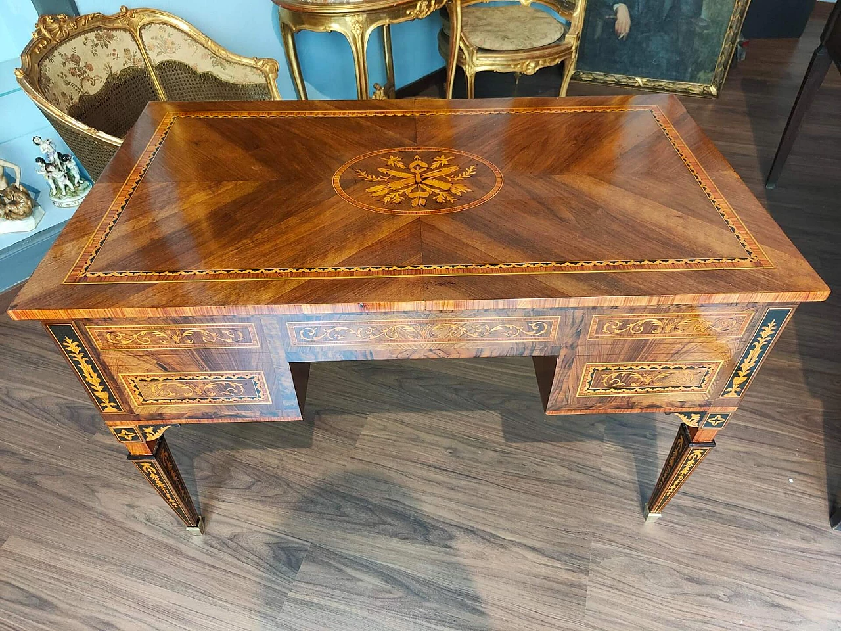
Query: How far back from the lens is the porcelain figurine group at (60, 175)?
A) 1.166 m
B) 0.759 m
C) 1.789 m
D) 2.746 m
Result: C)
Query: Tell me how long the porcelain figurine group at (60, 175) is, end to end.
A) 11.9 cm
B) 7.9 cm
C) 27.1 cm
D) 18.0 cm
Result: D)
